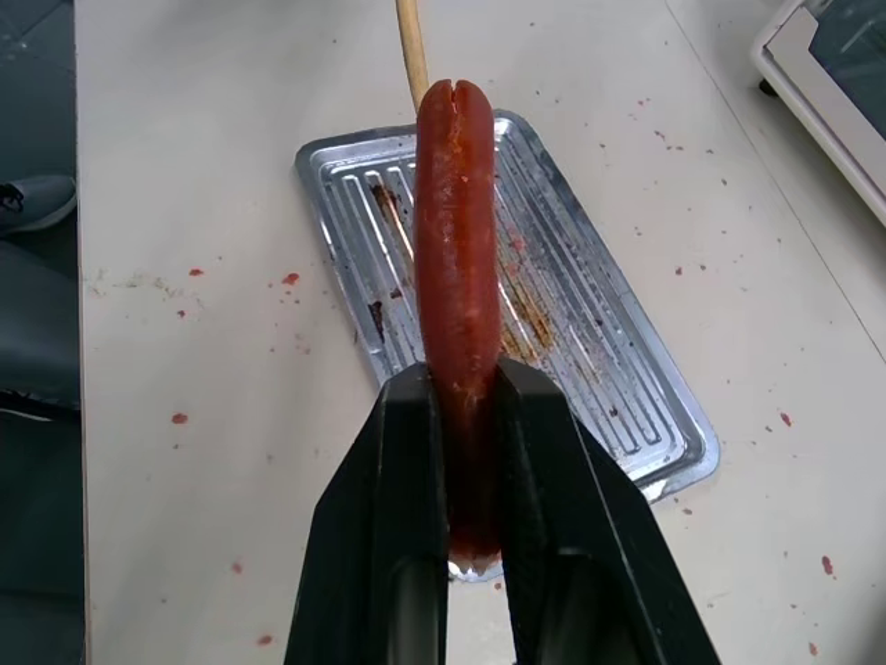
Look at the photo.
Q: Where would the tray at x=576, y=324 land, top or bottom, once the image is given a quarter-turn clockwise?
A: Bottom.
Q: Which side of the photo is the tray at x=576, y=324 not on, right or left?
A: Left.
